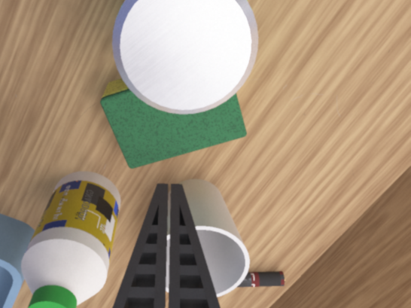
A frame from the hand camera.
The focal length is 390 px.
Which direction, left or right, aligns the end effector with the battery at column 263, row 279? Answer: Right
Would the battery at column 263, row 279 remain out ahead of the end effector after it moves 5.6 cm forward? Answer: Yes
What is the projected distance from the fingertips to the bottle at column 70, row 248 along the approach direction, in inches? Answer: 2.4 in
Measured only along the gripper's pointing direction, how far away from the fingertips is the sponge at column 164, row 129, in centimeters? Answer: 13.2 cm
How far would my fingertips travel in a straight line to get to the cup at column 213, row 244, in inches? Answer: 9.2 in
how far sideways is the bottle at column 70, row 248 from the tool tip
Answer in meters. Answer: 0.069 m left
